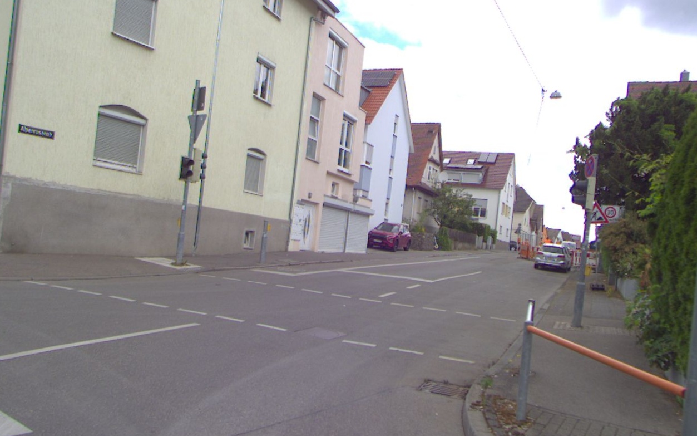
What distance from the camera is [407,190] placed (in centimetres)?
4948

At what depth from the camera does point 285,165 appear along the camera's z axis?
67.7 ft

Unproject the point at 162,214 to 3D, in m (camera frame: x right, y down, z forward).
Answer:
(-5.15, -0.09, 15.18)

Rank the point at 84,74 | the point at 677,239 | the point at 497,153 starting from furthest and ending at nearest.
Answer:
the point at 497,153
the point at 84,74
the point at 677,239

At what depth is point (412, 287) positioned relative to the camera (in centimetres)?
1476

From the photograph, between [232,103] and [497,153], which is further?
[497,153]

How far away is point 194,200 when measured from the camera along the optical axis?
16.0m

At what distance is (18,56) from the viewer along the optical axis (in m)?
12.1

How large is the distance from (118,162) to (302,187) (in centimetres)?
904

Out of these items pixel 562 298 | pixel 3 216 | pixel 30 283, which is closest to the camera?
pixel 30 283

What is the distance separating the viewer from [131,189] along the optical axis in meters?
14.4

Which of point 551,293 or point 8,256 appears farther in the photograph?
point 551,293

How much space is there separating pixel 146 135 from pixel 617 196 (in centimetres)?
1687

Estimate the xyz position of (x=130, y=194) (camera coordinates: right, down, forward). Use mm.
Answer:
(-5738, -580, 14396)

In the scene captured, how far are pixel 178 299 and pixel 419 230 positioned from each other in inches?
1402

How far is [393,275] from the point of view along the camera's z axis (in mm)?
17621

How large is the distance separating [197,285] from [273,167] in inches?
351

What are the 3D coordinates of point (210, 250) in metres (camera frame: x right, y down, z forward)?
(-4.30, 0.98, 16.97)

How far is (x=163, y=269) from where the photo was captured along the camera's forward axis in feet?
43.9

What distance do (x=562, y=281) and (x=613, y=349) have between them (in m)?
15.4

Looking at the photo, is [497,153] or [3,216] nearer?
[3,216]

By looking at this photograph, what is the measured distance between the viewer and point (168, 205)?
50.1 feet

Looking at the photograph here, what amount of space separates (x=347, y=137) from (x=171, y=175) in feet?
39.3
